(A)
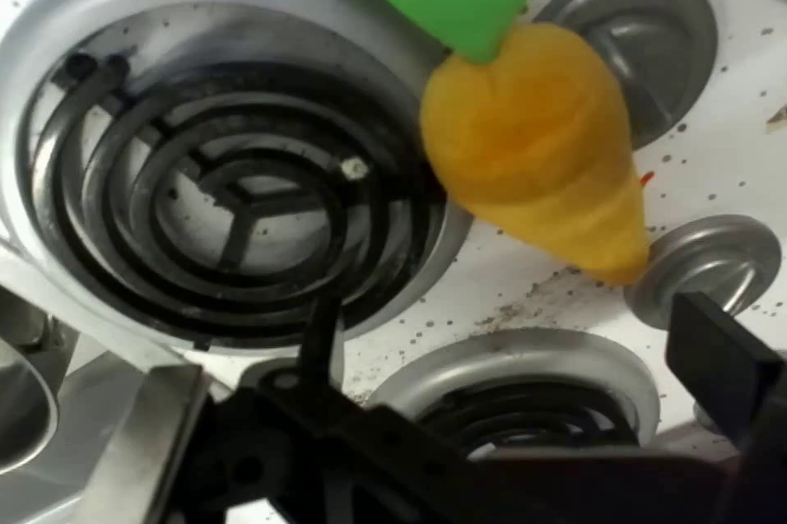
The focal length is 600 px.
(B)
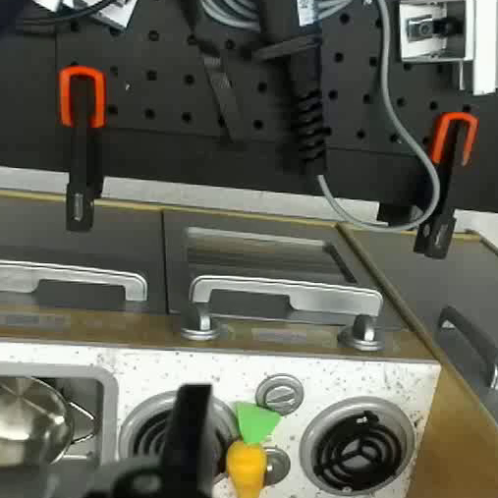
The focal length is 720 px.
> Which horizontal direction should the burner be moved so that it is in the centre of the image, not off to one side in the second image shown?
Left.
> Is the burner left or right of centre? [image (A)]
Left.
